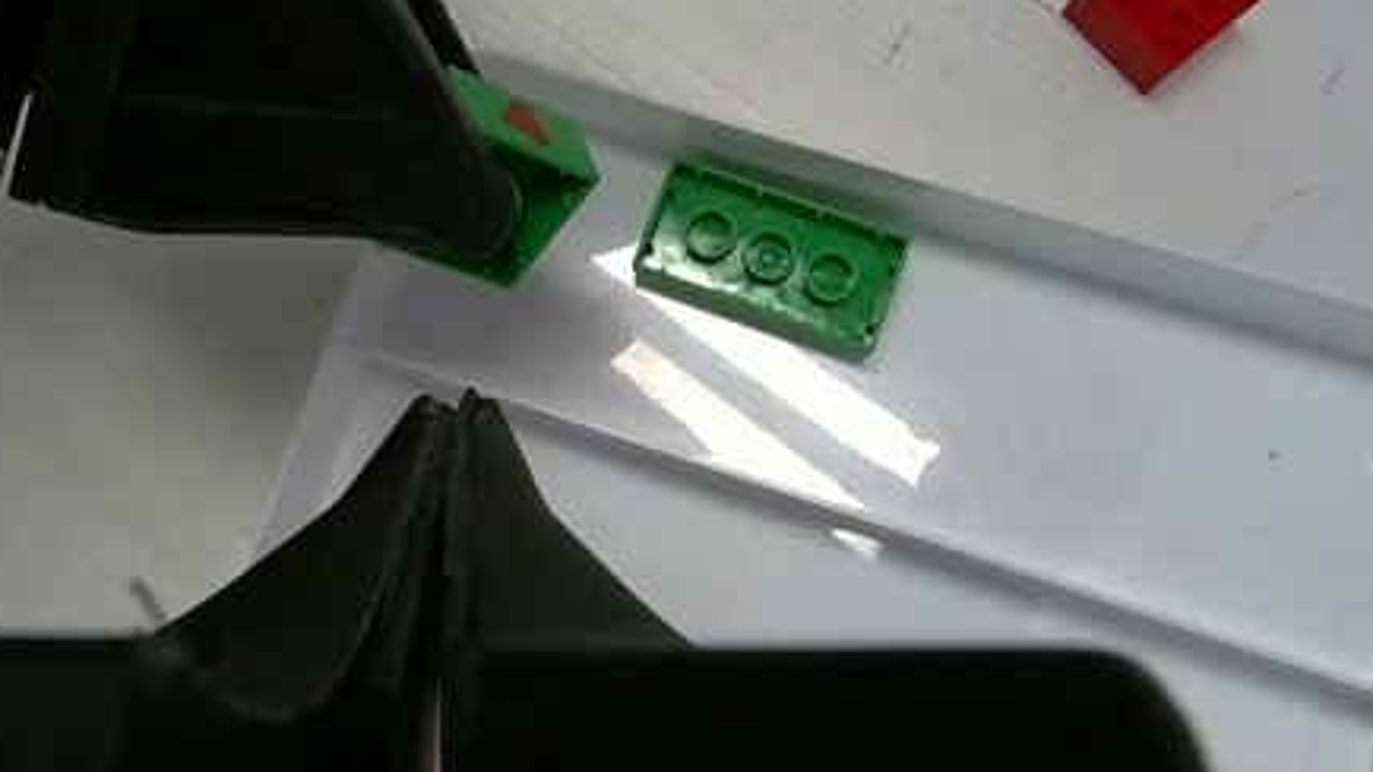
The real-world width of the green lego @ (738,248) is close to 3 cm.
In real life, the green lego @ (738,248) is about 6 cm long.
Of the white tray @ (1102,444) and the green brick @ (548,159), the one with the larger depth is the white tray.
